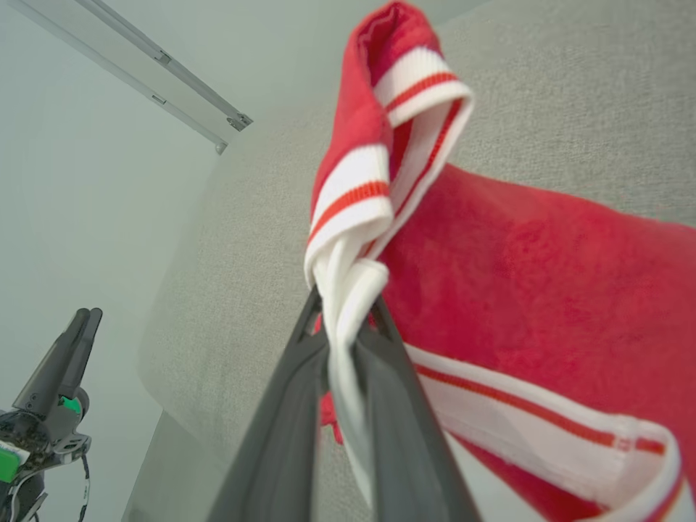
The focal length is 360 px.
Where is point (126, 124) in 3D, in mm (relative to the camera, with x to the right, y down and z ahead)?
(-599, -371, 922)

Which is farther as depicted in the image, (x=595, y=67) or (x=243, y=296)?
(x=243, y=296)

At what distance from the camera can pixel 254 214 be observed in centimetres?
40.3

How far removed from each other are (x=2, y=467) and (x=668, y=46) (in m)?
0.488

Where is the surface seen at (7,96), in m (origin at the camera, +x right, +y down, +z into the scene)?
(-0.769, -0.372, 0.733)

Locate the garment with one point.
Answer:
(556,290)

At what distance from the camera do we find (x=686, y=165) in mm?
156

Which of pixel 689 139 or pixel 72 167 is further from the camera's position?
pixel 72 167

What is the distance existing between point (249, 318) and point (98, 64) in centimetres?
94.4

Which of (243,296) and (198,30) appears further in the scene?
(198,30)

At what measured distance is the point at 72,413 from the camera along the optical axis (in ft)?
0.924

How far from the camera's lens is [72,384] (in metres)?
0.276

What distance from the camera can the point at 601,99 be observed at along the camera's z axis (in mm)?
192

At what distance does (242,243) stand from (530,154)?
0.298 meters

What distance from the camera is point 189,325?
1.383 ft

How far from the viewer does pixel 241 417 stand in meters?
0.302

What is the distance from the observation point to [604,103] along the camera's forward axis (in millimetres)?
190

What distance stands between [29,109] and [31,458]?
0.877 metres
